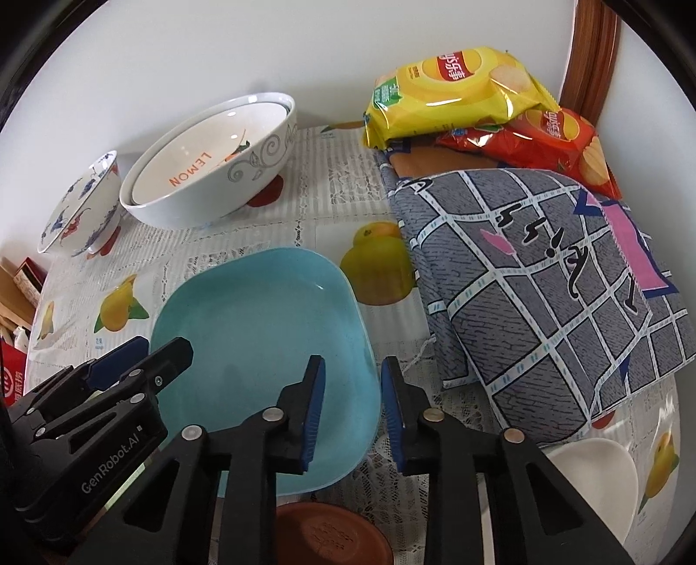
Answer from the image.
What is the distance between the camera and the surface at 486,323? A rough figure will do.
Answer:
4 in
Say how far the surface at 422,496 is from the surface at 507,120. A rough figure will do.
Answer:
11 in
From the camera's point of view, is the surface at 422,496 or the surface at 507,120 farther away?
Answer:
the surface at 507,120
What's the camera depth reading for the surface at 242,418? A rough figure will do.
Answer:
6 in
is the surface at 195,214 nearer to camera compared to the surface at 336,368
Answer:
no
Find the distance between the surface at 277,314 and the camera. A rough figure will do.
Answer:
6 in
